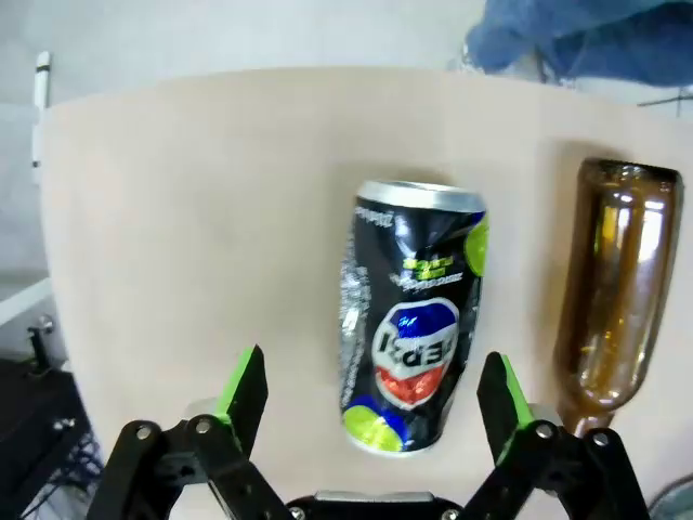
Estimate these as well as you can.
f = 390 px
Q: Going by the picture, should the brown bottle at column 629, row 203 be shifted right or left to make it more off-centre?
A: Right.
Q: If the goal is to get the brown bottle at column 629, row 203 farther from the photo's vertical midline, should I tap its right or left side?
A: Left.
